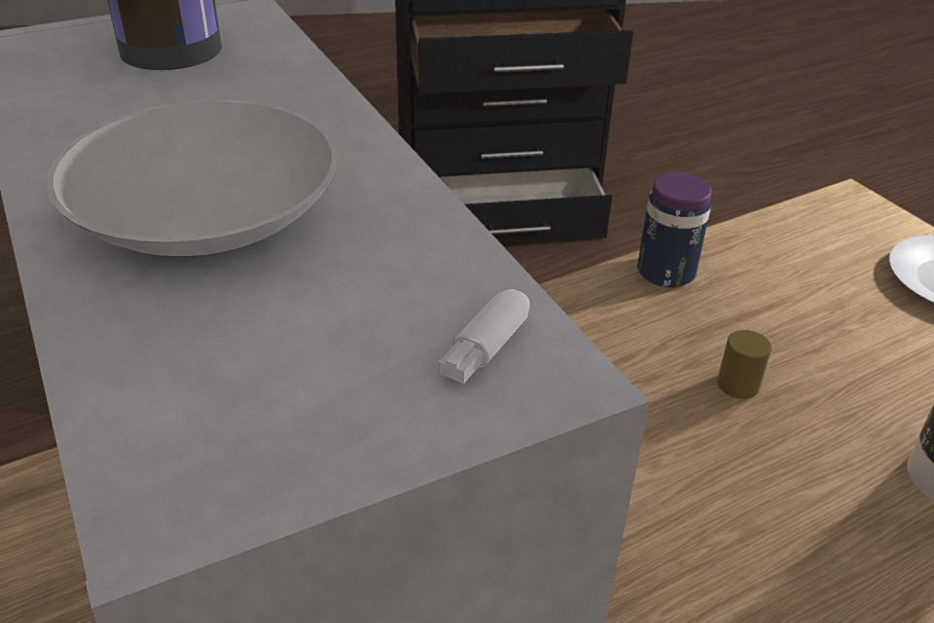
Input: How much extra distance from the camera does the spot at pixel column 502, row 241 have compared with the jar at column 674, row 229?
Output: around 134.3 centimetres
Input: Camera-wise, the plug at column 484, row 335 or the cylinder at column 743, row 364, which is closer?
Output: the plug
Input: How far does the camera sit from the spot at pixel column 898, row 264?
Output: around 120.6 centimetres
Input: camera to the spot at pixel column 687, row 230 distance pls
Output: around 111.9 centimetres
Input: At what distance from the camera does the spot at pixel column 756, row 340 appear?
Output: around 100.5 centimetres
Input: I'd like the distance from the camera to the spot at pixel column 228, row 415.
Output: around 35.6 centimetres
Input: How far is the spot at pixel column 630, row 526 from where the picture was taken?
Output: around 88.2 centimetres
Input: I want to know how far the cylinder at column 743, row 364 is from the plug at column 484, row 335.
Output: around 68.3 centimetres
